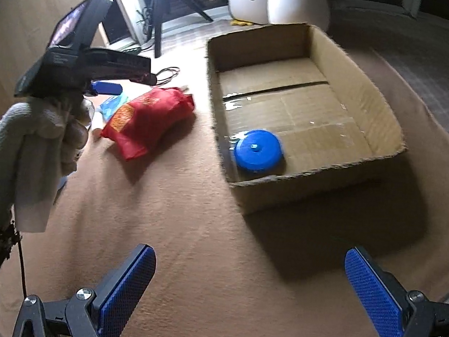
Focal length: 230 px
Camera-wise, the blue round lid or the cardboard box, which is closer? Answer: the blue round lid
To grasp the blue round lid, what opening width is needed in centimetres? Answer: 4.8 cm
